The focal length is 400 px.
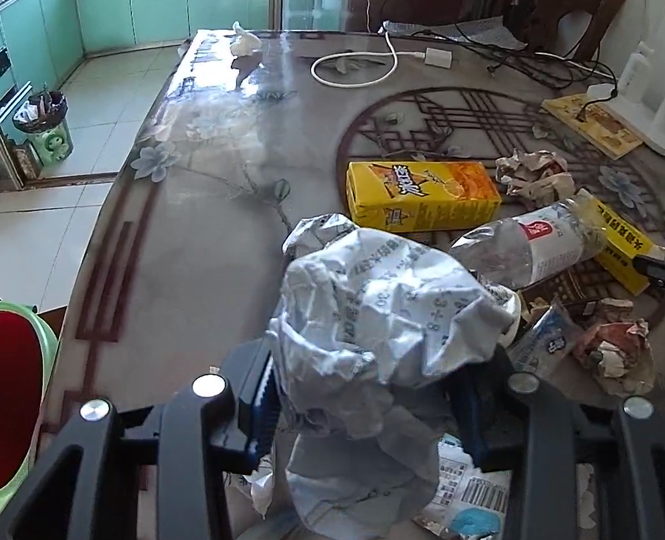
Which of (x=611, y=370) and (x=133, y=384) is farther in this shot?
(x=133, y=384)

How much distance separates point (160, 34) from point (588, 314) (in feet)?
9.283

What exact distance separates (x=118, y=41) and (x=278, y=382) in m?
2.971

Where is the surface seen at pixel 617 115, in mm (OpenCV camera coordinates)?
(486, -249, 515)

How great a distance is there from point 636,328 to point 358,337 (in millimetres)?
251

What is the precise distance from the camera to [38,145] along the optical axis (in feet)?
4.528

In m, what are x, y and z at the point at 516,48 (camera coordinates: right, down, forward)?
(0.409, -0.484, 0.719)

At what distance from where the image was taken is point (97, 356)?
0.261 meters

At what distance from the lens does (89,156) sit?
1.538 metres

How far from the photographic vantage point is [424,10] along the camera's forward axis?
3.121ft

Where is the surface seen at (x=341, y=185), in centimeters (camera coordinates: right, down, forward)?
(0.8, -8.3, 38.5)

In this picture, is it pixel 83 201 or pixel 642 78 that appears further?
pixel 83 201

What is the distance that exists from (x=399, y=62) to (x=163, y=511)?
0.648 metres

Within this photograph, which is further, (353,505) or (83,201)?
(83,201)

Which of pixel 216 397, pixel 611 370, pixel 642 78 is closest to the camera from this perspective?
pixel 216 397

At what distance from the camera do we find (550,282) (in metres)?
0.300

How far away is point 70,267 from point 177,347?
4.020ft

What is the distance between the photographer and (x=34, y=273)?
115.9 centimetres

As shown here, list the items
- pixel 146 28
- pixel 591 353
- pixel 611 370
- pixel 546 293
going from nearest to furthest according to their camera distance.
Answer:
pixel 611 370
pixel 591 353
pixel 546 293
pixel 146 28

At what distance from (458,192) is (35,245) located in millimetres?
1546

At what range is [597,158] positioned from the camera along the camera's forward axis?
45.2 centimetres

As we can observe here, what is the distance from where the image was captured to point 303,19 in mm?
1056

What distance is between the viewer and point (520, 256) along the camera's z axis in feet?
0.907
